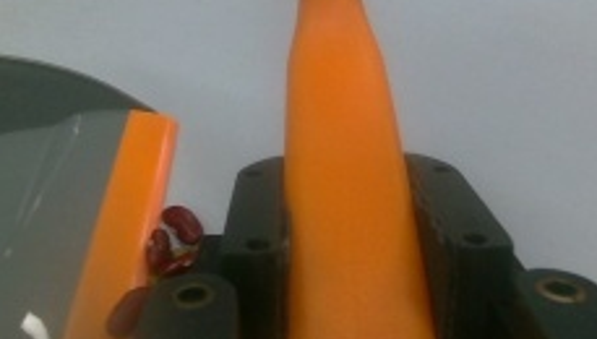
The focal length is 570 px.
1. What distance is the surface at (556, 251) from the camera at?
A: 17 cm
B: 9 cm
A
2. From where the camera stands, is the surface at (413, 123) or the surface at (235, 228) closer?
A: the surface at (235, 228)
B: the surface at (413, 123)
A
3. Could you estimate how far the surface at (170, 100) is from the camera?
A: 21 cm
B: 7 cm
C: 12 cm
A
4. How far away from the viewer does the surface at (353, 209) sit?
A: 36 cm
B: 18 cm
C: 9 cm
C
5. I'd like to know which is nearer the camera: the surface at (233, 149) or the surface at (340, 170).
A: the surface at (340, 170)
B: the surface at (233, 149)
A
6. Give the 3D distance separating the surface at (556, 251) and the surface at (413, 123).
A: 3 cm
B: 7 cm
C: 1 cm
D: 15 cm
B
